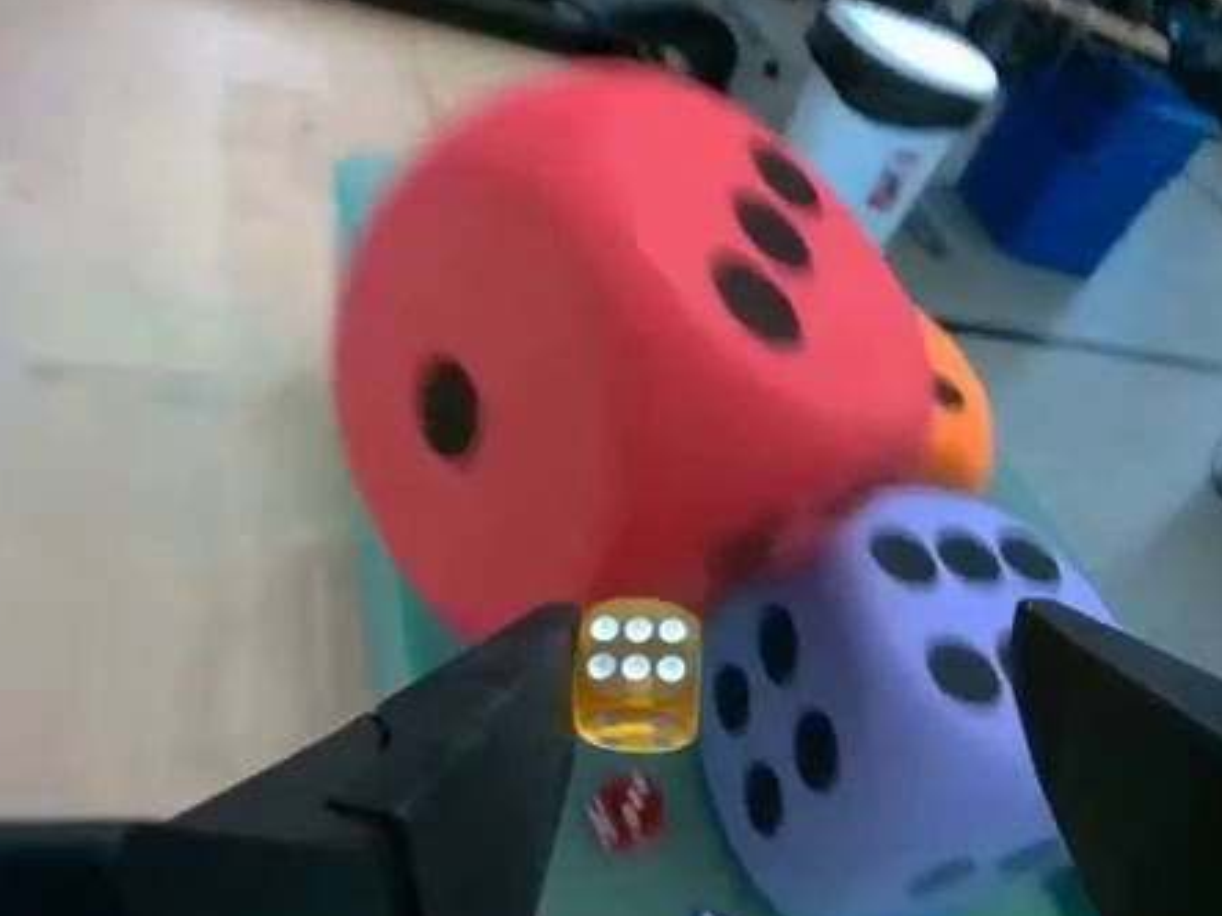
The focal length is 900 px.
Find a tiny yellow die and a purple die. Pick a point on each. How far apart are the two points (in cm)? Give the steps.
Tiny yellow die: at (638, 671), depth ~ 10.8 cm
Purple die: at (884, 685), depth ~ 17.6 cm
Offset across the image ~ 4.6 cm
Depth offset = 17.6 - 10.8 = 6.8 cm
Straight-line distance = sqrt(offset across the image**2 + depth offset**2) = sqrt(4.6**2 + 6.8**2) = 8.2 cm
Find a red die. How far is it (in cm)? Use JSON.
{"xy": [608, 398], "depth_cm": 12.2}
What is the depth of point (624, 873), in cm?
20.9
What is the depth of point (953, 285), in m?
2.790
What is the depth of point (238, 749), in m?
0.197
